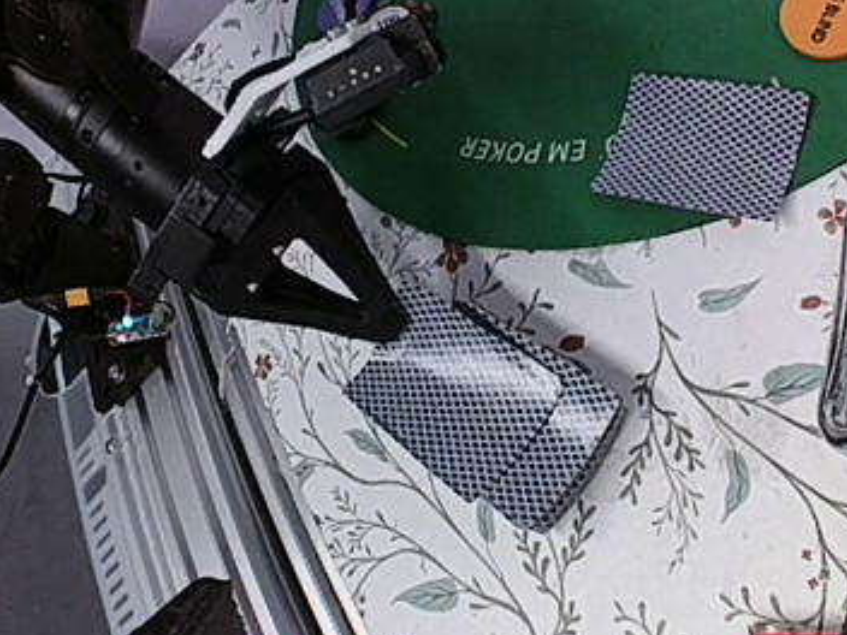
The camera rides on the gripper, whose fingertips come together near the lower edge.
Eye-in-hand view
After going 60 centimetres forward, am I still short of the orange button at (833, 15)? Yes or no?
No
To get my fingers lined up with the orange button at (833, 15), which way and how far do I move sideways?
Right: 13.0 centimetres
